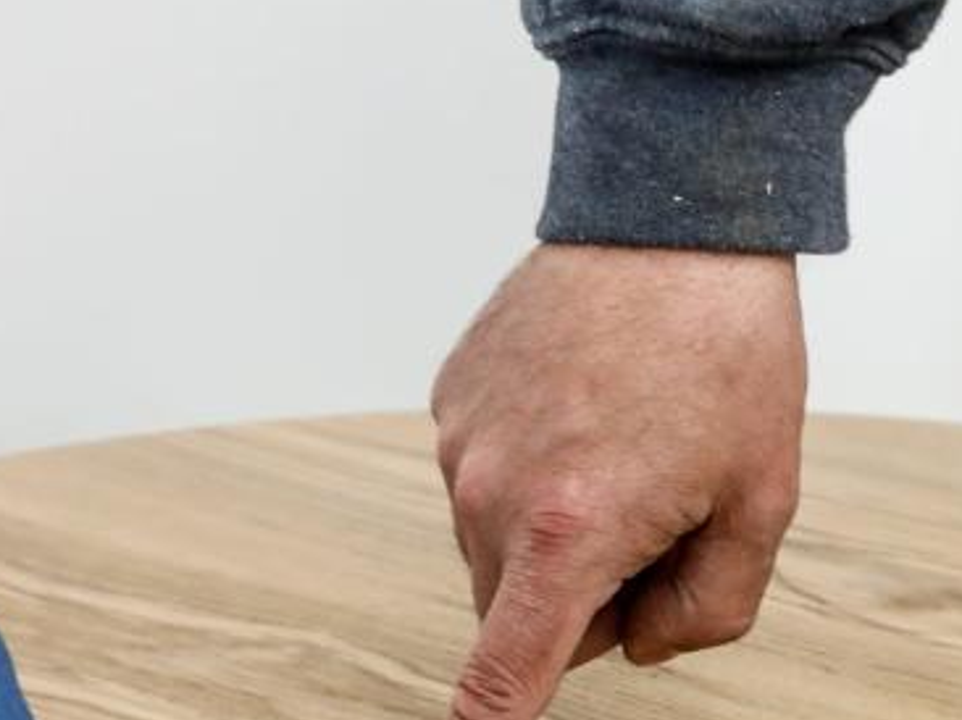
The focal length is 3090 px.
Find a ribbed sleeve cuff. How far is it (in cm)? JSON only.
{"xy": [700, 151], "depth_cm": 107.5}
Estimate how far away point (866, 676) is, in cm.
116.2
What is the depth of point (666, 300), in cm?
106.7
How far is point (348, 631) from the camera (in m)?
1.183
